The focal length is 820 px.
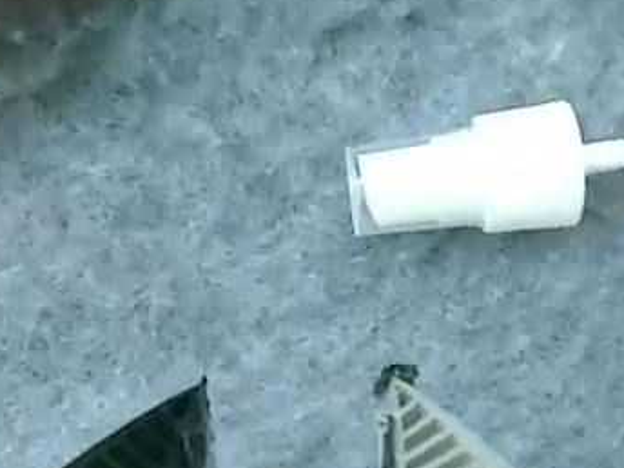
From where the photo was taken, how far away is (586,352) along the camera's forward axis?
0.180 meters

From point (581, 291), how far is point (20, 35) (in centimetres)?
12.5

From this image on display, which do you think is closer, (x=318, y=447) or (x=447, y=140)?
(x=447, y=140)

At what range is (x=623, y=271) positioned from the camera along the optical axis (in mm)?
175

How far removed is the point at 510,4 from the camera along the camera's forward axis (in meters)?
0.160

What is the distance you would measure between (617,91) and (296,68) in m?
0.061

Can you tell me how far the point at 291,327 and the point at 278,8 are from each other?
0.214ft

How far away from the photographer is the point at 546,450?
18.6cm

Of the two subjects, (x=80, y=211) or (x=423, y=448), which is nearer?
(x=423, y=448)

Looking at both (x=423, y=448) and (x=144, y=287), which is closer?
(x=423, y=448)

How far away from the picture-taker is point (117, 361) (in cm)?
17.9

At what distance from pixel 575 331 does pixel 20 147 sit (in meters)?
0.122

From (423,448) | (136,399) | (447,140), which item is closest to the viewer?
(423,448)

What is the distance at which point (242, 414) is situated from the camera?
0.598 feet

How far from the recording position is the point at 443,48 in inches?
6.40

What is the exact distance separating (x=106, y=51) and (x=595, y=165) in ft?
0.311

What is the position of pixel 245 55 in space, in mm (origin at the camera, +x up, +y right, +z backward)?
(35, -13, -162)

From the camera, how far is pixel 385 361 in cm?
17.9

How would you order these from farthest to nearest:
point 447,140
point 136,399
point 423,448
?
1. point 136,399
2. point 447,140
3. point 423,448

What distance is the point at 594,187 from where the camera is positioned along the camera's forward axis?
0.558 ft

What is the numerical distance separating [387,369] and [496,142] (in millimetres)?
54

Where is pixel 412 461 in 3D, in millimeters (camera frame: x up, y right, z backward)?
(-31, 14, -113)

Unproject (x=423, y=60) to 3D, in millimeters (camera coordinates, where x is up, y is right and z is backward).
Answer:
(33, 21, -163)
